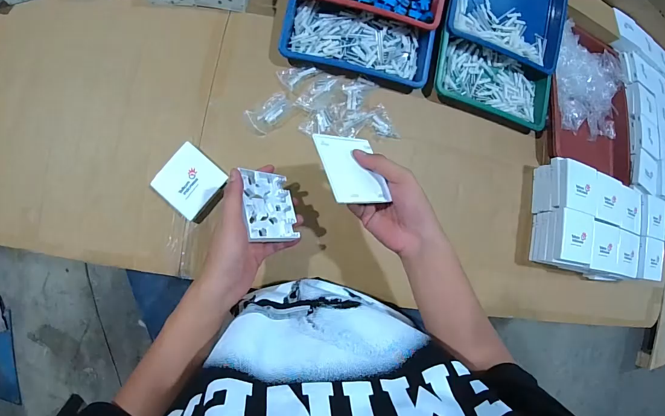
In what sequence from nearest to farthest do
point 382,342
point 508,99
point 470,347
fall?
point 382,342
point 470,347
point 508,99

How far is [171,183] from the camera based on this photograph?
503mm

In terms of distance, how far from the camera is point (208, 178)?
1.671 feet

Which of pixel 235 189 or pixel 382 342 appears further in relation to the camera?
pixel 235 189

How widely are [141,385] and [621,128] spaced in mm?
1022

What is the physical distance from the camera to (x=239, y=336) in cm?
35.2

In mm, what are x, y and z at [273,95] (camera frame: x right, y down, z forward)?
(-88, -175, 551)

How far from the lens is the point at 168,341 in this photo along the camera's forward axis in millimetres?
351

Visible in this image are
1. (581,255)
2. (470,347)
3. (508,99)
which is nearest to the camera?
(470,347)

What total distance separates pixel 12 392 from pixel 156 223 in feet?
4.70

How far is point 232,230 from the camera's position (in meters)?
0.39

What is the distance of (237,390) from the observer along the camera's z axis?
0.27m

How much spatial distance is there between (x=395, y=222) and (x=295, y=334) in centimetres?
17.0

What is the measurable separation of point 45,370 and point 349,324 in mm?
1431

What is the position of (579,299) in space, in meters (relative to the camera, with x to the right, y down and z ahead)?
(0.539, 0.176, 0.656)

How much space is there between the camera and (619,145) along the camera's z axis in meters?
0.66

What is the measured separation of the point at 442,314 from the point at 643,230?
0.55m

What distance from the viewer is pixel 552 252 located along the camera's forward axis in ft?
1.79

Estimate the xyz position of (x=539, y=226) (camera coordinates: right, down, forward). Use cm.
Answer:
(37.7, 2.3, 60.0)

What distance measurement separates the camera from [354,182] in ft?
1.34

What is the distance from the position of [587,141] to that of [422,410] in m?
0.72

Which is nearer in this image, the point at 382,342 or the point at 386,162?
the point at 382,342
